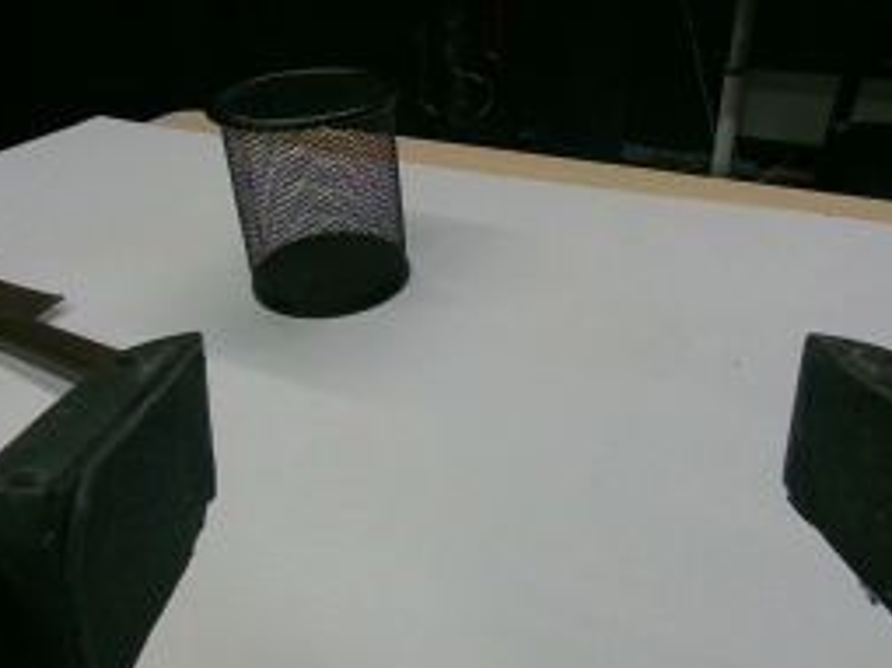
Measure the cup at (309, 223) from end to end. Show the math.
Physical size ~ 12.5 cm
Endpoints: (300, 72), (315, 317)
Apparent size = sqrt((315 - 300)**2 + (317 - 72)**2) = 245 px
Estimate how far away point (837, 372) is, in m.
0.082
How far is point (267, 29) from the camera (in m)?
1.625
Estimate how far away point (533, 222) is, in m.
0.446
